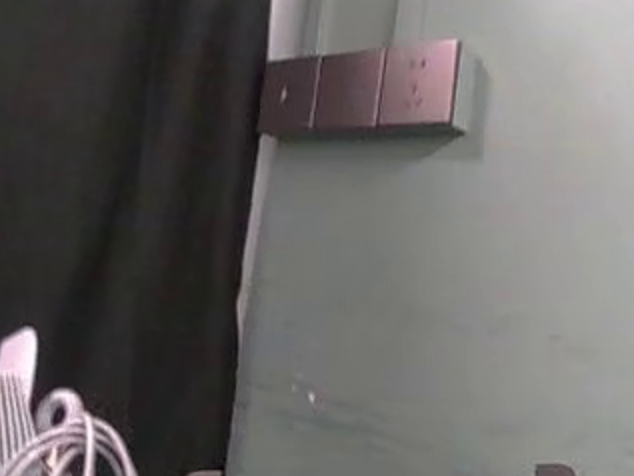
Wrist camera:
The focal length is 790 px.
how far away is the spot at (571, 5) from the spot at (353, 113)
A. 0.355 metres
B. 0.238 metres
B. 0.238 metres

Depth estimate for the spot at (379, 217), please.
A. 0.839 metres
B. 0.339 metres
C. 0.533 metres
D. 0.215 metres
A. 0.839 metres

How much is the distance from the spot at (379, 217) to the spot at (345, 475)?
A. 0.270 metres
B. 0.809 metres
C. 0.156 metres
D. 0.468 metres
A. 0.270 metres

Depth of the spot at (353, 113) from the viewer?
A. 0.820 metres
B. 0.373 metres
A. 0.820 metres

